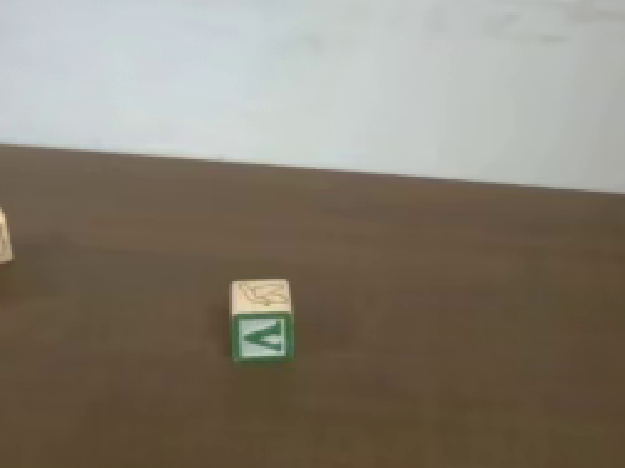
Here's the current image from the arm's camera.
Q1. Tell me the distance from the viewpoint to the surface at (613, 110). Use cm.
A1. It's roughly 57.8 centimetres from the lens.

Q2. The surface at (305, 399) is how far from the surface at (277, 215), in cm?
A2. Just about 20.0 centimetres.

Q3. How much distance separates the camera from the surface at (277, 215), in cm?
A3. 56.3 centimetres from the camera.

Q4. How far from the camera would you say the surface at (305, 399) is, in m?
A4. Maybe 0.387 metres.

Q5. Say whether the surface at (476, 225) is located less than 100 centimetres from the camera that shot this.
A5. yes

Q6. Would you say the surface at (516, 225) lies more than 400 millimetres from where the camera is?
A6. yes

